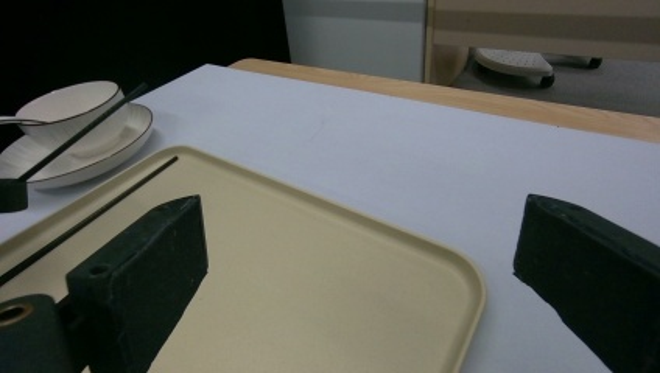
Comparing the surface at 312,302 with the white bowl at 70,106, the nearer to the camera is the surface at 312,302.
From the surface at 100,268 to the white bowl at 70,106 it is 48.7 centimeters.
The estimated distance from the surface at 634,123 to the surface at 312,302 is 39.8 centimeters.
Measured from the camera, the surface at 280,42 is 143.6 centimeters away.
